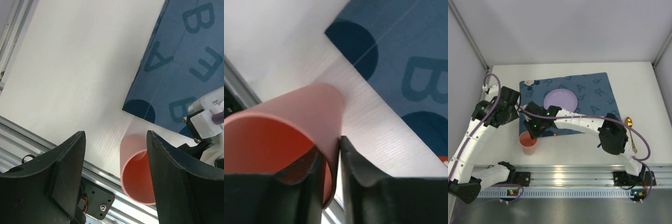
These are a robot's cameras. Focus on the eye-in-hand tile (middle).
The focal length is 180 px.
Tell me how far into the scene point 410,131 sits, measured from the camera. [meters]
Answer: 0.207 meters
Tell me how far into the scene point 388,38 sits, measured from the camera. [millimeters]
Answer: 184 millimeters
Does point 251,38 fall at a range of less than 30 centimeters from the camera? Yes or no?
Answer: yes
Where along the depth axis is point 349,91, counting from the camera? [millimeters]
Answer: 218 millimeters
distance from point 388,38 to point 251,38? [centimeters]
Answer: 17.6 centimeters
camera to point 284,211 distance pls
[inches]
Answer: 1.6 inches
